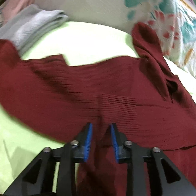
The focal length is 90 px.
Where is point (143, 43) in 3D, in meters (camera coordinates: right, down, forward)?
(0.159, -0.197, 0.261)

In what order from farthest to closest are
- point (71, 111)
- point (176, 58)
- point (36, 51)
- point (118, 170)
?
point (176, 58) > point (36, 51) > point (71, 111) > point (118, 170)

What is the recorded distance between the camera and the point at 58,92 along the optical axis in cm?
14.7

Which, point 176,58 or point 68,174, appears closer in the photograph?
point 68,174

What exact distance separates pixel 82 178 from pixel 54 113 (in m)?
0.105

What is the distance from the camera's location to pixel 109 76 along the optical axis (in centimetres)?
18.2

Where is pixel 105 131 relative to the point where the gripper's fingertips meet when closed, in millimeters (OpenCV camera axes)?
(6, 12, 4)

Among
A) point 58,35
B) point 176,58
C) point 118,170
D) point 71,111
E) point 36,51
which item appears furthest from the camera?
point 176,58

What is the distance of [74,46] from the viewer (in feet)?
0.700

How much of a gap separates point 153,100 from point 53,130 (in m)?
0.209

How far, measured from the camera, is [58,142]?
117 millimetres

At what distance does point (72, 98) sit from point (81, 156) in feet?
0.330

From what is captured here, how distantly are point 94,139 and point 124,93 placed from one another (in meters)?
0.101

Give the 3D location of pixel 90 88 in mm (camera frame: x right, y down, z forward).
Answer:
(-14, -17, 165)

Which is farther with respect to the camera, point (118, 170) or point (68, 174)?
point (118, 170)

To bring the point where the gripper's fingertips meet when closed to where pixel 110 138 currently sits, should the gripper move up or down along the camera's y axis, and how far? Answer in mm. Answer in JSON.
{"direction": "down", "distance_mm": 21}

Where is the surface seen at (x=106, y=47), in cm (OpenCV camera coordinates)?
(2.2, -14.5, 23.7)

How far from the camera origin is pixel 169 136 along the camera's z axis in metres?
0.155

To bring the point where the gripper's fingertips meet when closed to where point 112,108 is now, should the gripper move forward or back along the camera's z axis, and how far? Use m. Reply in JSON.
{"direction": "forward", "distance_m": 0.025}

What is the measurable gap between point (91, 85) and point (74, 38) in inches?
6.71

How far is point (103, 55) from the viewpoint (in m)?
0.220

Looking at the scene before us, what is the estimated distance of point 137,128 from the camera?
14.9 centimetres

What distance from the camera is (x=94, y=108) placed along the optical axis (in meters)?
0.148

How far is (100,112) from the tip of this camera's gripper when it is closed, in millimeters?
24

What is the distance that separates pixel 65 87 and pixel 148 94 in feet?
0.592

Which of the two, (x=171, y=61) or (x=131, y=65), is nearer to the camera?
(x=131, y=65)

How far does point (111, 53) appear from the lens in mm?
231
